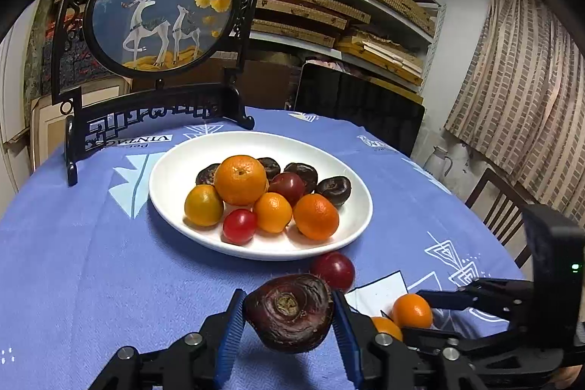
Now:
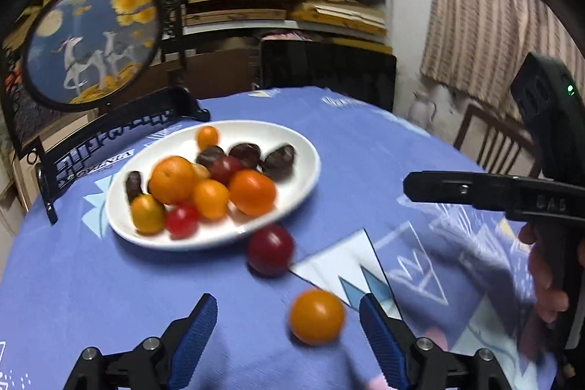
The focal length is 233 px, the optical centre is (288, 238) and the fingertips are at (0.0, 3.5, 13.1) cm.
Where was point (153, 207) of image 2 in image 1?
[213, 201]
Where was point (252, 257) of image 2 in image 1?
[315, 278]
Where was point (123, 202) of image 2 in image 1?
[168, 186]
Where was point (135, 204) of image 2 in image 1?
[196, 191]
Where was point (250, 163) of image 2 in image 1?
[306, 185]
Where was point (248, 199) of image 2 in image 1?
[315, 222]
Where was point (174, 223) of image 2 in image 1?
[232, 224]
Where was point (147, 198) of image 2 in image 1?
[209, 189]
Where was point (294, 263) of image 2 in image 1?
[347, 292]
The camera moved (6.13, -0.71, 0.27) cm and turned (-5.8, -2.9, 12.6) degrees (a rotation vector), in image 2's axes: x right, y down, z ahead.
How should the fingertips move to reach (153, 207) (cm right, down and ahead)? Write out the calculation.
Match in image 1: (213, 201)
Lens distortion: too large to triangulate
Depth by eye: about 18.8 cm
Right of the camera: about -12.4 cm
Down from the camera: about -2.8 cm
From the fingertips = (right, down, depth) - fingertips = (-12.4, -2.8, 18.8) - (0.0, 3.5, 13.1) = (-12.4, -6.3, 5.7) cm
Would the fingertips close on that exact spot? no
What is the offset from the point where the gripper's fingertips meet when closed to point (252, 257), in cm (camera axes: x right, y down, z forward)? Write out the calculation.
Match in image 1: (315, 278)
Lens distortion: small
With the camera's turn undone = (315, 278) rotated by (5.8, 2.9, -12.6) degrees = (332, 246)
Disparity in x = 332 - 252 = 80 px
Pixels from centre = 332 - 288 = 44 px
Depth = (focal length * move right - pixels from centre * move ahead) / disparity = (233 * 6.13 - 44 * 0.27) / 80 = (1428.29 - 11.88) / 80 = 1416.41 / 80 = 17.7 cm
Right of the camera = (x - centre x) * depth / focal length = (252 - 288) * 17.7 / 233 = -2.7 cm
Down from the camera = (y - centre y) * depth / focal length = (257 - 238) * 17.7 / 233 = 1.4 cm
From the fingertips = (right, down, depth) - fingertips = (-2.7, 1.4, 17.7) - (0.0, 3.5, 13.1) = (-2.7, -2.1, 4.6) cm
Would the fingertips close on that exact spot? no
